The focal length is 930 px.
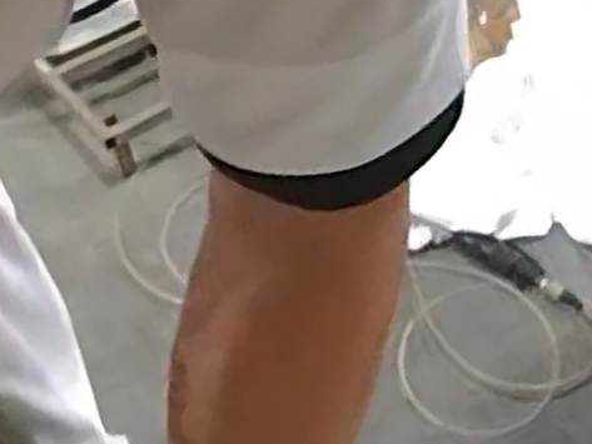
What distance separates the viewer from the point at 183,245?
1.653 metres

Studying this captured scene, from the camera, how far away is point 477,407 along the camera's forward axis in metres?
1.458

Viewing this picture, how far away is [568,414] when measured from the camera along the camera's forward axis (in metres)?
1.458

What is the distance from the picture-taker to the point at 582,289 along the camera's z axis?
5.012 ft

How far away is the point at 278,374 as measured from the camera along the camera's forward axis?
32.3cm

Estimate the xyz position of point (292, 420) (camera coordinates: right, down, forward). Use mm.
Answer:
(0, 69, 326)

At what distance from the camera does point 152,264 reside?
1.665 meters

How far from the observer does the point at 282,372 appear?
323 millimetres

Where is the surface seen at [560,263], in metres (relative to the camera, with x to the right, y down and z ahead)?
(0.459, 0.071, 1.574)

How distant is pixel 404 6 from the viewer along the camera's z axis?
0.821 feet

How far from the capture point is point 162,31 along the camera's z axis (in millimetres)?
251

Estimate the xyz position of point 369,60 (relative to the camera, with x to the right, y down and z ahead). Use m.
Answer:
(0.021, -0.045, 0.259)
